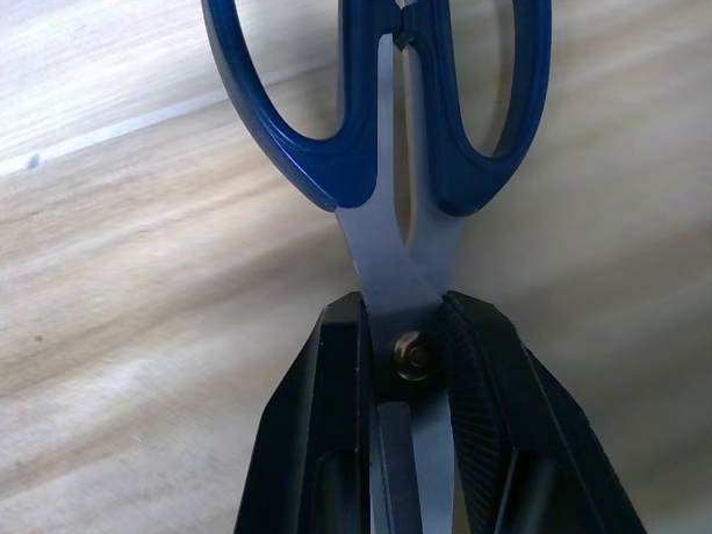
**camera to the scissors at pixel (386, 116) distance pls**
approximately 9.5 cm

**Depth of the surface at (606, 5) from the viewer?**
approximately 12.9 cm

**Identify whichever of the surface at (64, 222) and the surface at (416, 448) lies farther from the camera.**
the surface at (64, 222)

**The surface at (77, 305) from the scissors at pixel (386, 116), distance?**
approximately 8.8 cm

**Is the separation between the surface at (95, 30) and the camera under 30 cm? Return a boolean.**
true

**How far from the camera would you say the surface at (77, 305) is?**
approximately 11.4 cm

